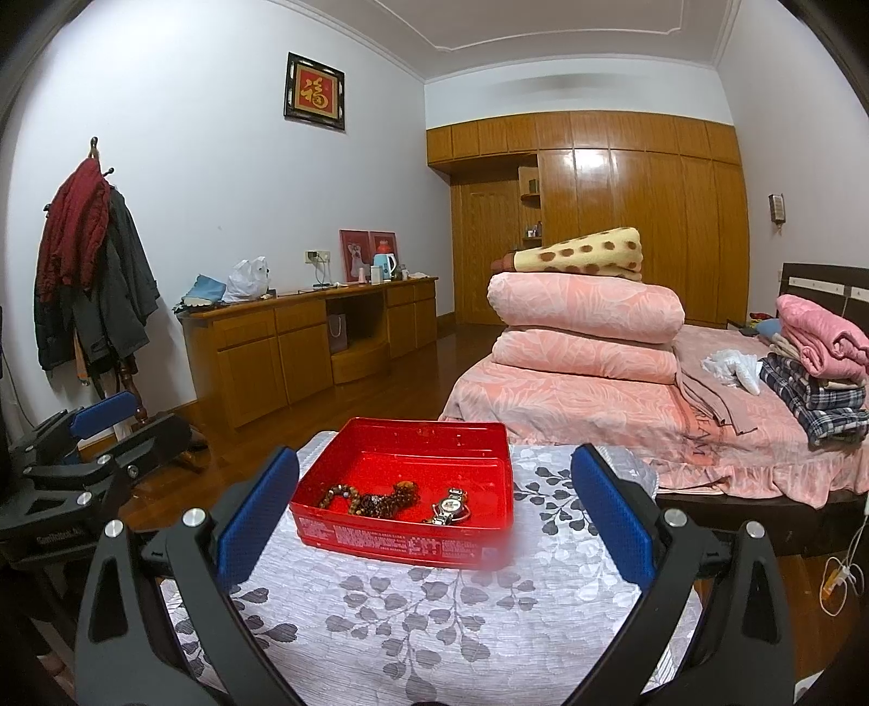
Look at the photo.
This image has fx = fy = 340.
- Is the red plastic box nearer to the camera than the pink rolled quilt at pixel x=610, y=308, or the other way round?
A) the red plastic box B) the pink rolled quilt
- A) the red plastic box
